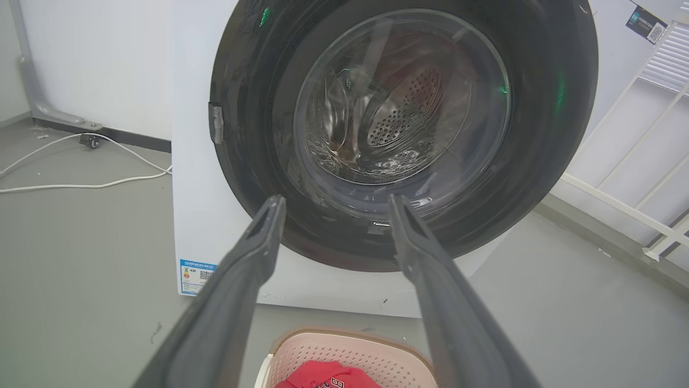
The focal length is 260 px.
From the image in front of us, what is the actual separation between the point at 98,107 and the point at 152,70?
266 mm

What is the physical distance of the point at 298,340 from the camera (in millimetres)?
451

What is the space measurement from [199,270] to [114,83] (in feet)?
2.569

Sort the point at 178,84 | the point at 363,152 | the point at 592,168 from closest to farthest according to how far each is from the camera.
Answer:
1. the point at 178,84
2. the point at 363,152
3. the point at 592,168

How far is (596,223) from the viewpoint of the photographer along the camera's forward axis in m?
1.403

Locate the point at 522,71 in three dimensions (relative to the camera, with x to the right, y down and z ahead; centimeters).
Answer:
(22.8, -14.6, 33.0)

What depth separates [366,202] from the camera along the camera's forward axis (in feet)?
1.554

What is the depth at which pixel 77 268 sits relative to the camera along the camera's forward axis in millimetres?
568

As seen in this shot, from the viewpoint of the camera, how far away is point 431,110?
0.418m

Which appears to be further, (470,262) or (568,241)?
(568,241)

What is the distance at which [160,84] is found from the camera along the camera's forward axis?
2.852ft

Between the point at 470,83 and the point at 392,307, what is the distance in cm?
52.0

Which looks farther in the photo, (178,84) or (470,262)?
(470,262)

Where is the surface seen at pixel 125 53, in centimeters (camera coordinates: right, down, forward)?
(-69.0, -42.0, 80.2)

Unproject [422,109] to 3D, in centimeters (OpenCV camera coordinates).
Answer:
(12.5, -12.3, 41.8)

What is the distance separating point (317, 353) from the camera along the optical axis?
1.575 ft

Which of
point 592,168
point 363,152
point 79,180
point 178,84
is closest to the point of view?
point 178,84

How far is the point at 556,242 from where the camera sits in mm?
1274

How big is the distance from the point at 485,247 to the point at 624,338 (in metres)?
0.846

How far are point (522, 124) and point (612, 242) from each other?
1.610m

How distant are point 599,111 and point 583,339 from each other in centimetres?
81.2

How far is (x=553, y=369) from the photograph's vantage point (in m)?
0.684
